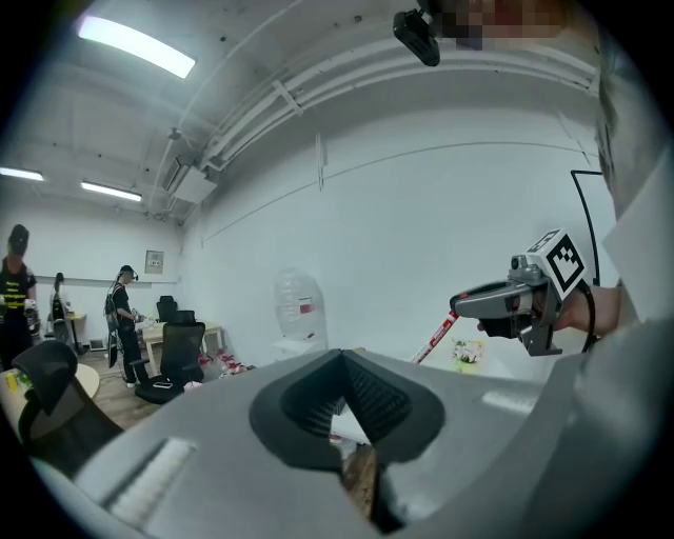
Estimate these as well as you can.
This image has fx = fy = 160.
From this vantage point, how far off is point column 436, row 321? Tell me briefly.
Close to 83.9 cm.
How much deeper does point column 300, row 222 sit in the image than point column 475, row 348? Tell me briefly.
Around 77.9 cm, I think.
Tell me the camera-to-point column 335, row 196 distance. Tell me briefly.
Close to 119.2 cm.
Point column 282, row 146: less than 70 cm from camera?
Nope
